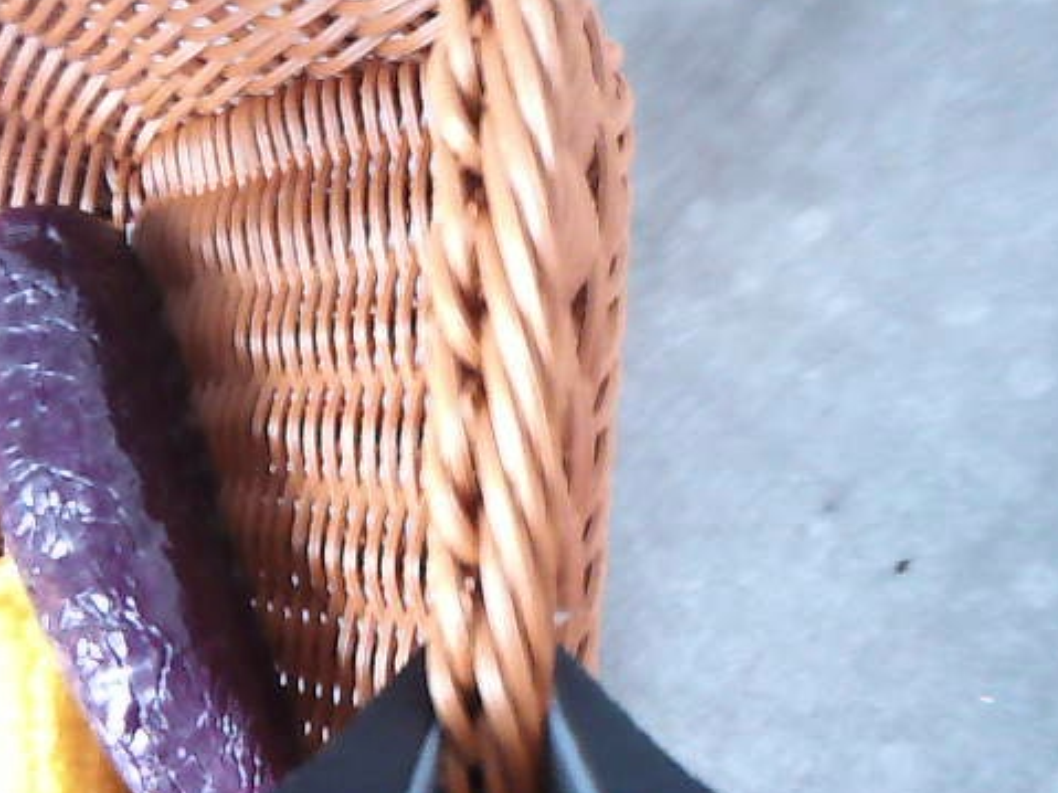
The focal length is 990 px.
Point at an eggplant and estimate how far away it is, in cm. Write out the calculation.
Position in the image: (71, 376)
Edge pixels: (14, 556), (215, 489)
Span in the image = sqrt((215 - 14)^2 + (556 - 489)^2) = 212 px
Physical span: about 4.2 cm
Depth = focal length * physical span / span in the image = 990 * 4.2 / 212 = 19.6 cm
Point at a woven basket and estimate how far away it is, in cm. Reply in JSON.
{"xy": [356, 144], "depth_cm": 21.1}
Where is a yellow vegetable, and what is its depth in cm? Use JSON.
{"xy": [16, 774], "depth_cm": 20.2}
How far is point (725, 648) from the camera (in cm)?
29.2
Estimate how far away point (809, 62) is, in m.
0.300
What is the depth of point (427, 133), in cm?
20.1
